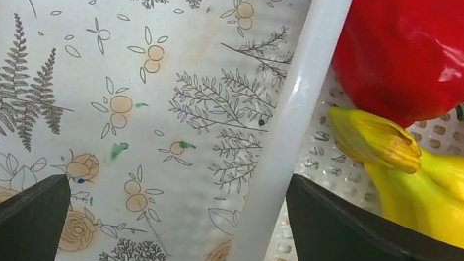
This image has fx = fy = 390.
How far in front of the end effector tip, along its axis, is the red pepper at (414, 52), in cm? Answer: 6.3cm
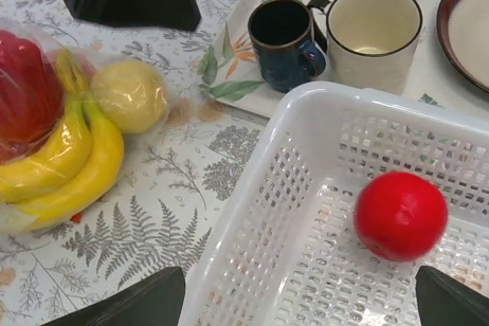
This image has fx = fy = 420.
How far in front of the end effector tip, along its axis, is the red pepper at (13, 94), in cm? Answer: 23.4cm
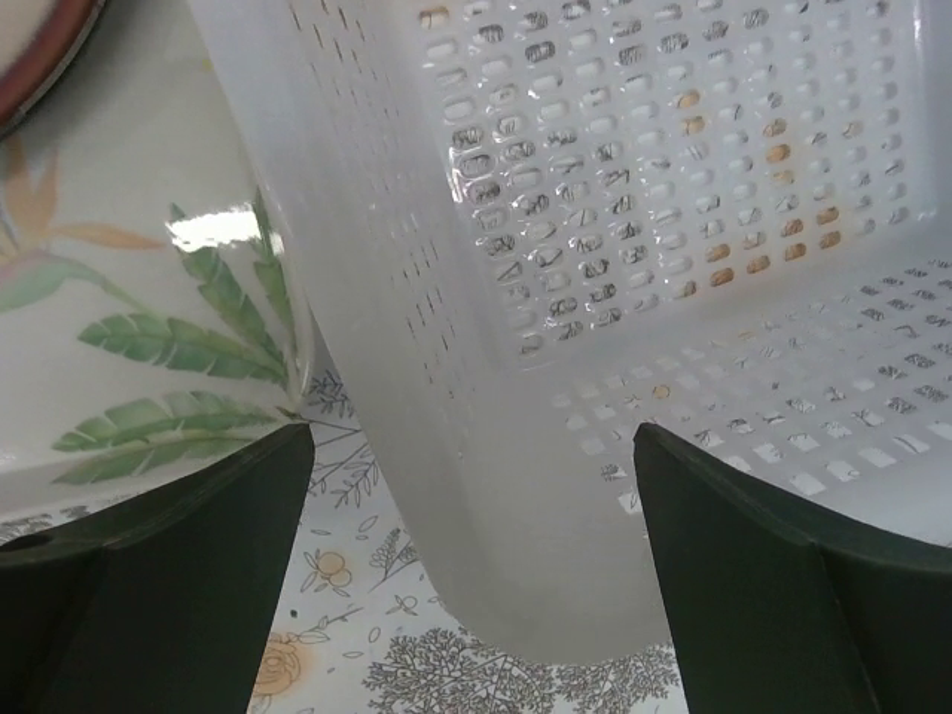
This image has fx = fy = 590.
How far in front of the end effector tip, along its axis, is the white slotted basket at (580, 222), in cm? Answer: 10.1cm
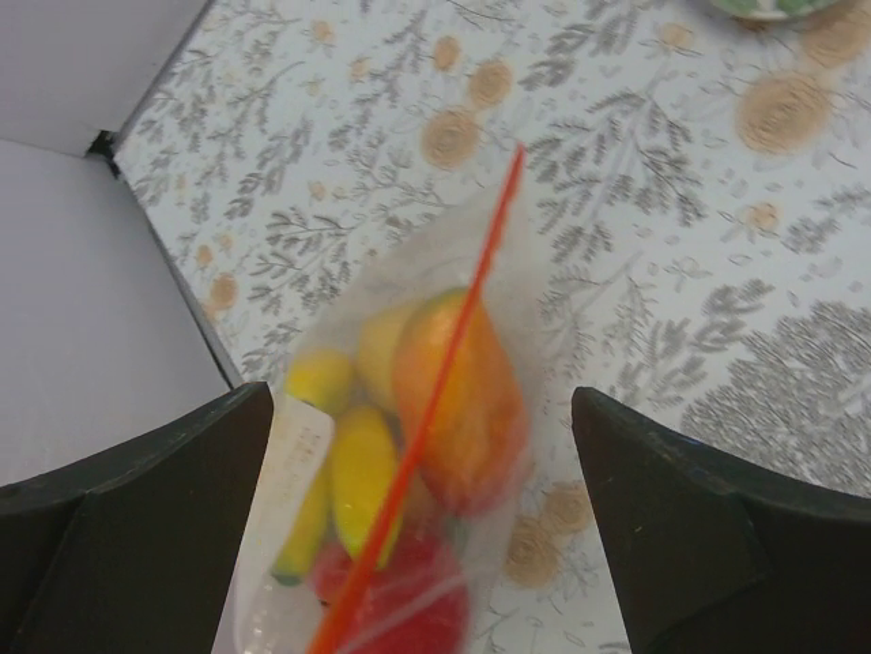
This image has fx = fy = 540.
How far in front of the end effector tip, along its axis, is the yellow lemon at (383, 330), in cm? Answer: 10.5cm
